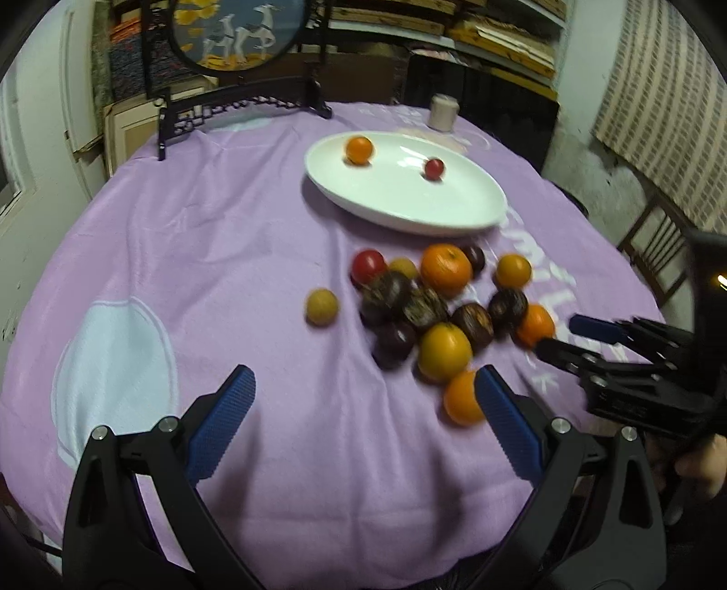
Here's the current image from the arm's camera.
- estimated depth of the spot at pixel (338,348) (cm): 18.5
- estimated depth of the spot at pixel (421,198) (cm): 32.5
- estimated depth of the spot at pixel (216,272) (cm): 21.1
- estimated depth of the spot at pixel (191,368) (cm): 15.5
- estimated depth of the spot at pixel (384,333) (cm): 17.7
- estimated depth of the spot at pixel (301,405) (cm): 15.5
